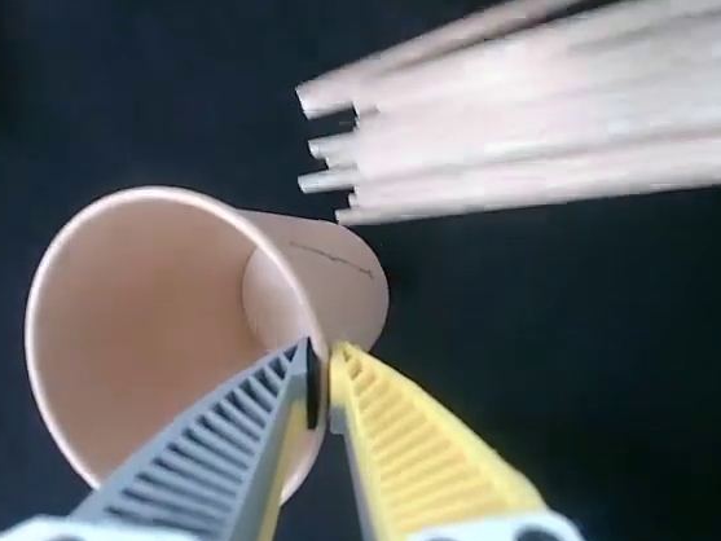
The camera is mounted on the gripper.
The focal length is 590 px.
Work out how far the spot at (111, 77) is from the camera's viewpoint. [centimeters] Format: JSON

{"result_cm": 24.3}

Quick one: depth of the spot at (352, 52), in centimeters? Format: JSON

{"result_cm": 23.5}

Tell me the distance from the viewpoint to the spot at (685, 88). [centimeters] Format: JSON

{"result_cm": 22.5}

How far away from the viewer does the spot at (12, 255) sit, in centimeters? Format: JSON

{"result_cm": 25.5}

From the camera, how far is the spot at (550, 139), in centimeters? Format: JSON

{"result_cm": 23.0}

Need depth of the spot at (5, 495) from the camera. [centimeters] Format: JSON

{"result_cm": 27.0}

